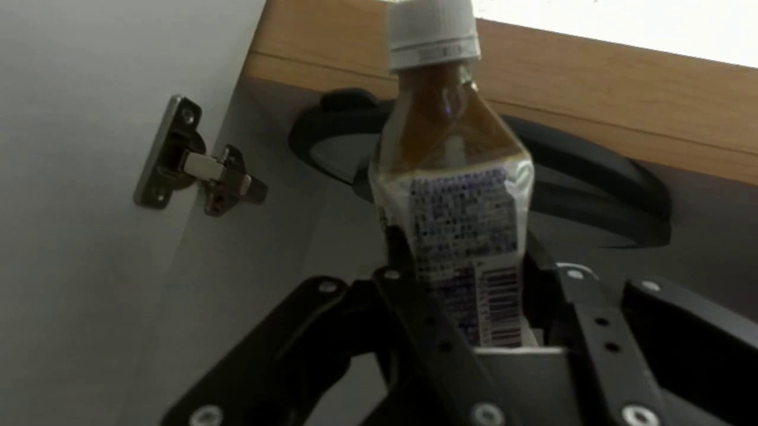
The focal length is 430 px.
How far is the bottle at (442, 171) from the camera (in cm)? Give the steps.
Real size: about 5.3 cm
Opposite edges: (369, 169), (534, 175)
Size in the image = sqrt((534 - 369)^2 + (175 - 169)^2) = 165 px
Depth = focal length * real size / size in the image = 430 * 5.3 / 165 = 13.8 cm
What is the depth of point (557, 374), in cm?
9.0
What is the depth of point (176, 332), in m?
0.295
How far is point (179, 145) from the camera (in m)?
0.244
